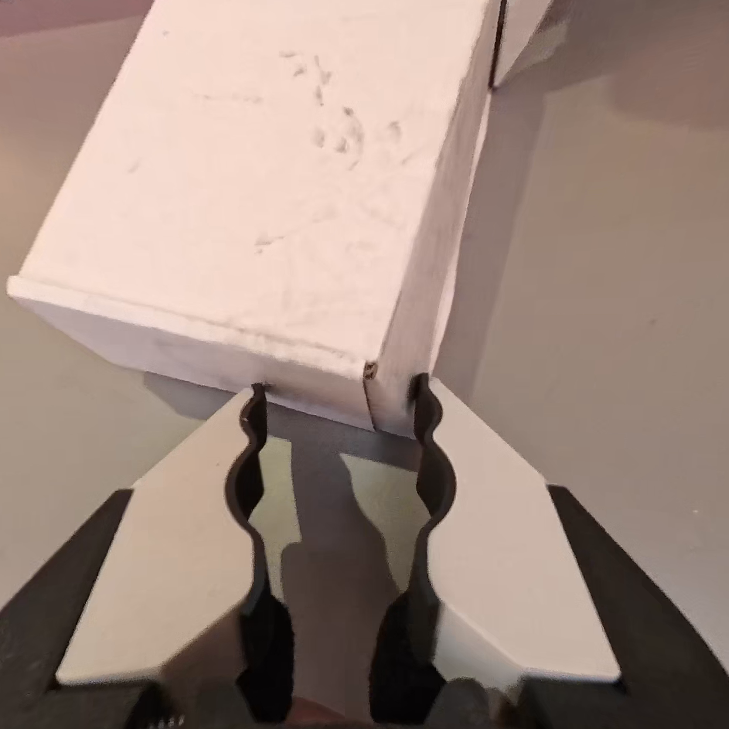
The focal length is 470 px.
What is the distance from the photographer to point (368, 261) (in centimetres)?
12.7

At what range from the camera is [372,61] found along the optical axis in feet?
0.502

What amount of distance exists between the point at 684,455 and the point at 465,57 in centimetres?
13.2

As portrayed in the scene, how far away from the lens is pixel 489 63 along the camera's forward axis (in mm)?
190

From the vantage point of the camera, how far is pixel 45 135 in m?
0.254

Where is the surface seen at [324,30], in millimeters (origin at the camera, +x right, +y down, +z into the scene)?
(-13, -97, 159)

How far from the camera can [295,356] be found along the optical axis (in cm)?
11.8

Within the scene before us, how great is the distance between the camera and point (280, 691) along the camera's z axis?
0.430 feet

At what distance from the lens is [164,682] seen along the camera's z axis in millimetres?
55

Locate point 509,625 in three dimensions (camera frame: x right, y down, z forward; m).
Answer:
(0.021, 0.038, 0.064)

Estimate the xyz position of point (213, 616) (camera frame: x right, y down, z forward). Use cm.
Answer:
(-2.2, 3.7, 6.3)

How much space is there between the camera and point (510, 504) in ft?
0.289

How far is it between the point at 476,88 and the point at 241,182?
84 mm

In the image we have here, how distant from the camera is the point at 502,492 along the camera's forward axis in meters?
0.091
